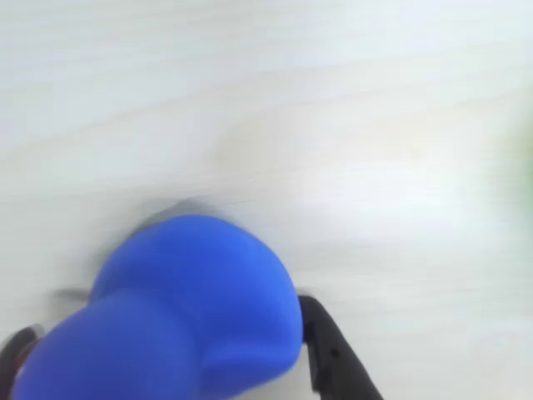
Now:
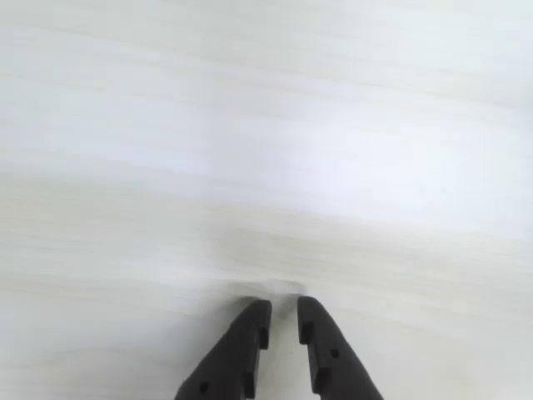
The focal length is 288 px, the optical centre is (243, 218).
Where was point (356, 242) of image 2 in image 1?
out of view
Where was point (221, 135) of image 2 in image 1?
out of view
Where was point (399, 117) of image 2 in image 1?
out of view
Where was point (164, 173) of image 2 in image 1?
out of view
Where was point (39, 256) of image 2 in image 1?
out of view
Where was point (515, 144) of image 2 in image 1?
out of view
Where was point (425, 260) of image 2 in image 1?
out of view
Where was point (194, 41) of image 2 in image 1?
out of view
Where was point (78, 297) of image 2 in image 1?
out of view
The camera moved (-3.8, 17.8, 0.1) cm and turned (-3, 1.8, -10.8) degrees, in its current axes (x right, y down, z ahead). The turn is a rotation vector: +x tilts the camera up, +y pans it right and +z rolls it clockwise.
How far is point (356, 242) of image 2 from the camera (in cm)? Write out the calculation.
In image 1: out of view, so can't triangulate
Depth: about 12.1 cm
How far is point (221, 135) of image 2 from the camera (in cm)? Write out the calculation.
In image 1: out of view, so can't triangulate
Depth: about 11.9 cm
